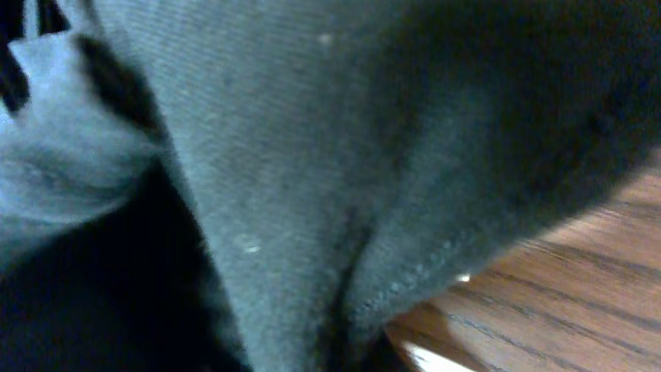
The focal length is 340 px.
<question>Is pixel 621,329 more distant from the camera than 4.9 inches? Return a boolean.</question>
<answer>False</answer>
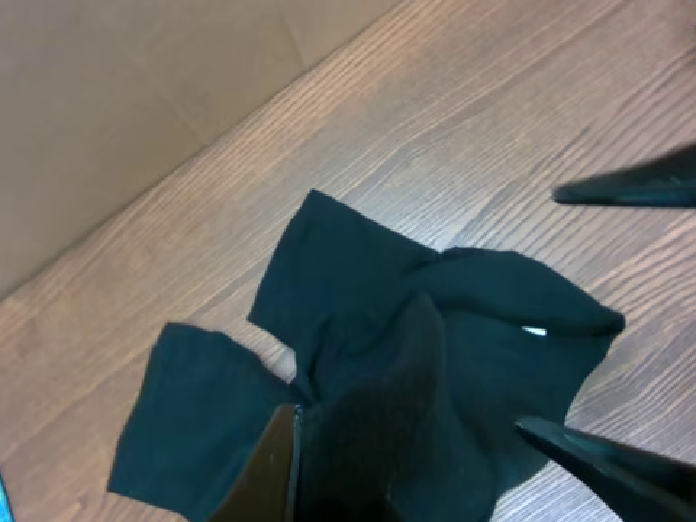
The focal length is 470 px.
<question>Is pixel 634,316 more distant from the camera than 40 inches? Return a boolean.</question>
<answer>False</answer>
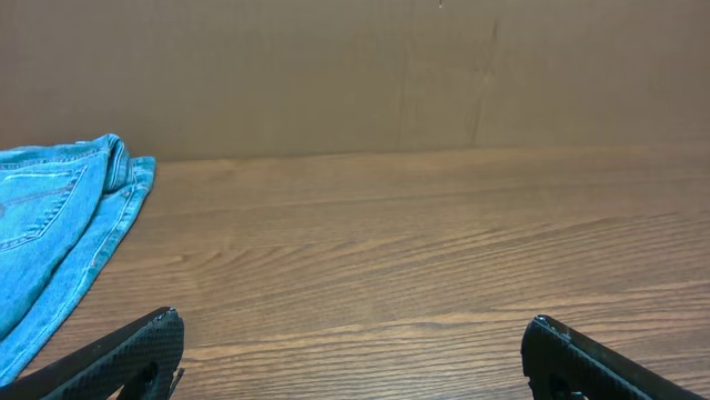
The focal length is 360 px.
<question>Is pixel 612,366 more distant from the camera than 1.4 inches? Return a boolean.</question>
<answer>True</answer>
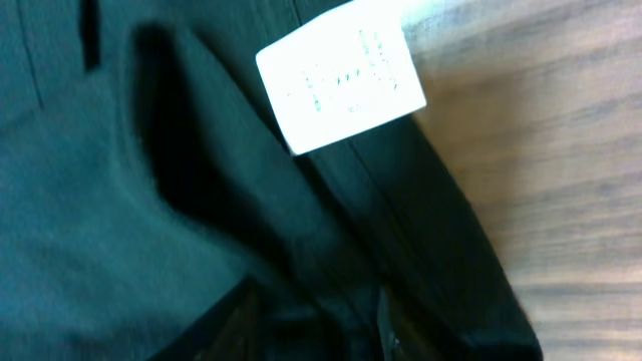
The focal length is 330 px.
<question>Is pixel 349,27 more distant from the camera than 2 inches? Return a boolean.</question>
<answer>True</answer>
